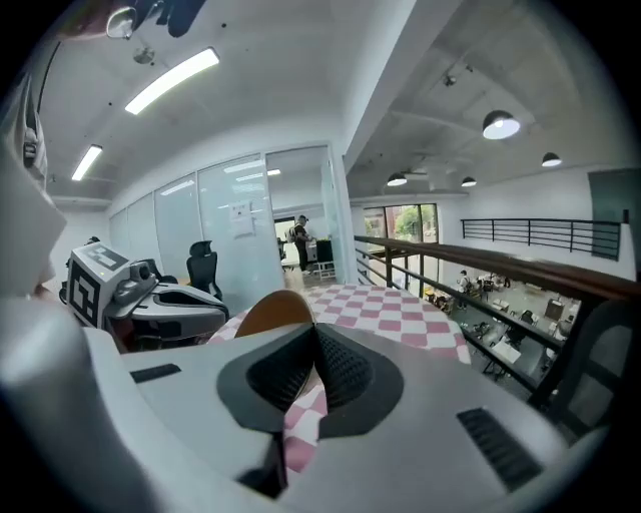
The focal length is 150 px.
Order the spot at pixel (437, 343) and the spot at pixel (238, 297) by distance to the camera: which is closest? spot at pixel (437, 343)
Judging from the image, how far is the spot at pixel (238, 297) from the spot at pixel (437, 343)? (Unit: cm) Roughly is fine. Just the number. 248
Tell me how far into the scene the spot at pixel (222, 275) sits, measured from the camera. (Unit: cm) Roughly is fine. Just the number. 215
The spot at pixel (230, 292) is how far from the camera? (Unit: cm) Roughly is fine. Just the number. 219
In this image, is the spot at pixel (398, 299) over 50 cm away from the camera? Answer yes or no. Yes.
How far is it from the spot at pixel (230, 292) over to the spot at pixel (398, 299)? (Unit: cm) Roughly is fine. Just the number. 235
